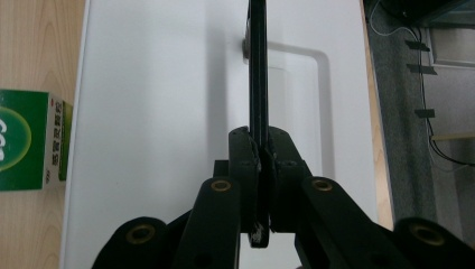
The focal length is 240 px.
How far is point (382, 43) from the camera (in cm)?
125.6
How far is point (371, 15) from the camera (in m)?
1.254
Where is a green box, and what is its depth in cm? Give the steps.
Pixel: (35, 112)
Endpoints: (36, 92), (36, 188)
Apparent size = 188 - 92 = 96 px
True size ≈ 8.2 cm
Distance from the camera = focal length · true size / apparent size = 240 · 8.2 / 96 = 20.5 cm
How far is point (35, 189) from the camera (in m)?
0.201
